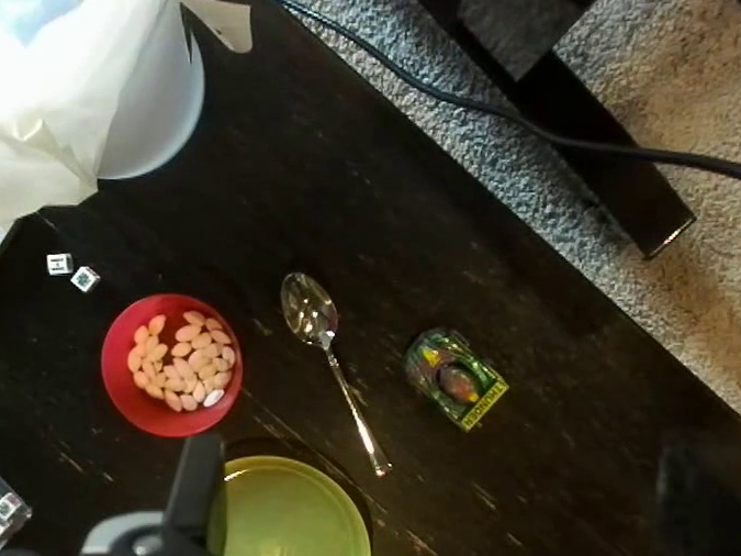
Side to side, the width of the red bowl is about 126 mm.
